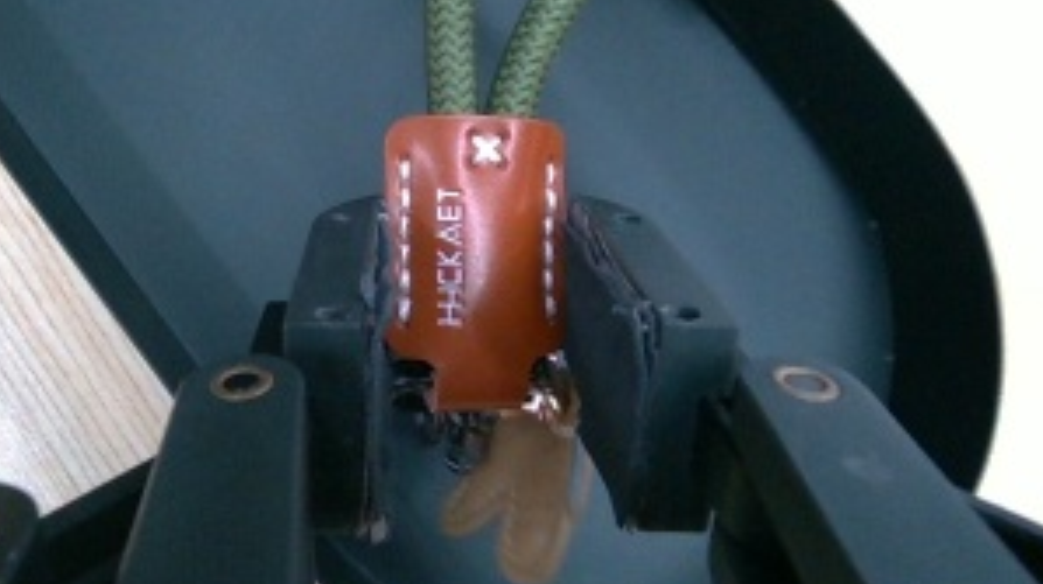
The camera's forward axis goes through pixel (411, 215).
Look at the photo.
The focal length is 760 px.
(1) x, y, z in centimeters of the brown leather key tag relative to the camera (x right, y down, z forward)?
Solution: [0.7, -0.2, 8.6]
